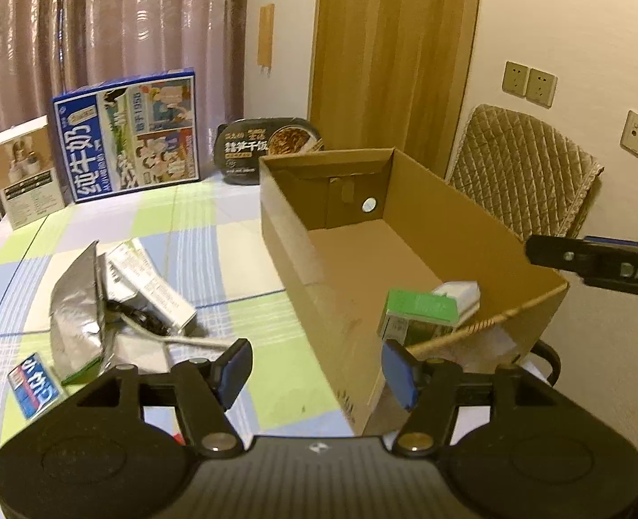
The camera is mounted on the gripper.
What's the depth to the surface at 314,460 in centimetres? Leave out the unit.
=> 5.5
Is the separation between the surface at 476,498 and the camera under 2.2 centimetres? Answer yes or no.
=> No.
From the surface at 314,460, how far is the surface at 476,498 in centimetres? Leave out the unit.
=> 3.1
